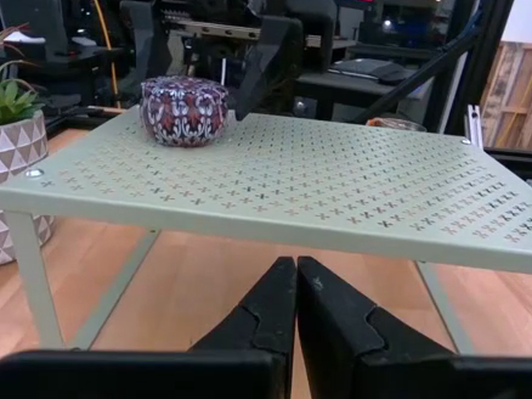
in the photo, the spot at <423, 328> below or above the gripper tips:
below
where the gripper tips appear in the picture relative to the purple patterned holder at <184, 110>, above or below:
below
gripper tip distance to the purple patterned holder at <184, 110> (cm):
16.8
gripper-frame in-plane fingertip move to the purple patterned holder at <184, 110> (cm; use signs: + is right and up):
(-5.6, 2.6)
